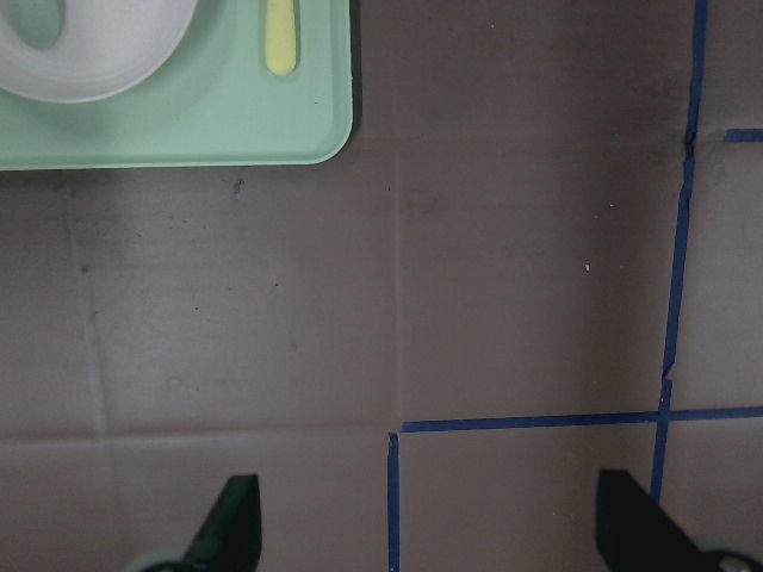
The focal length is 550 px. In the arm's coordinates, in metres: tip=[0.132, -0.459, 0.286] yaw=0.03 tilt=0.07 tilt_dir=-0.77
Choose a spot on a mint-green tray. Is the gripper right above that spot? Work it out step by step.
Mint-green tray: pixel (212, 107)
Where the gripper would land: (384, 305)
Gap right in the picture: about -0.124 m
Gap up in the picture: about 0.155 m
Picture right, in the arm's axes = (cos(yaw), sin(yaw)) = (cos(0.03), sin(0.03)) = (1.000, 0.030)
Picture up, in the arm's axes = (-sin(yaw), cos(yaw)) = (-0.030, 1.000)
Move = gap right * picture right + gap up * picture up = -0.124 * (1.000, 0.030) + 0.155 * (-0.030, 1.000) = (-0.129, 0.151) m
New position = tip + move = (0.132, -0.459) + (-0.129, 0.151) = (0.003, -0.308) m
Distance to move = sqrt((-0.129)^2 + 0.151^2) = 0.199 m
Lined up (within 0.02 m)? 0.199 >= 0.02, so no
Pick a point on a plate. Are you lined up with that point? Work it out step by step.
Plate: pixel (112, 42)
Where the gripper would land: (384, 305)
Gap right in the picture: about -0.190 m
Gap up in the picture: about 0.201 m
Picture right, in the arm's axes = (cos(yaw), sin(yaw)) = (cos(0.03), sin(0.03)) = (1.000, 0.030)
Picture up, in the arm's axes = (-sin(yaw), cos(yaw)) = (-0.030, 1.000)
Move = gap right * picture right + gap up * picture up = -0.190 * (1.000, 0.030) + 0.201 * (-0.030, 1.000) = (-0.196, 0.195) m
New position = tip + move = (0.132, -0.459) + (-0.196, 0.195) = (-0.064, -0.264) m
Distance to move = sqrt((-0.196)^2 + 0.195^2) = 0.276 m
Lined up (within 0.02 m)? 0.276 >= 0.02, so no
